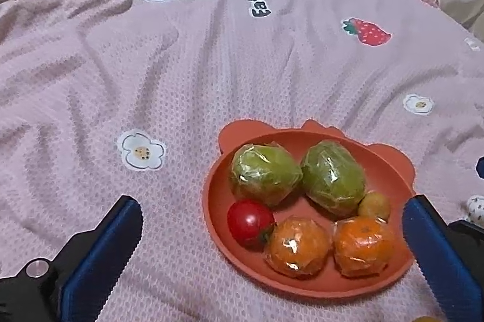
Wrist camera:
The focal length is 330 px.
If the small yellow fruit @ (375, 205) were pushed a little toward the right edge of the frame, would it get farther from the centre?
Yes
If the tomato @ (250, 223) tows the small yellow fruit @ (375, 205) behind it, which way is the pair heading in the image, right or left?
Left
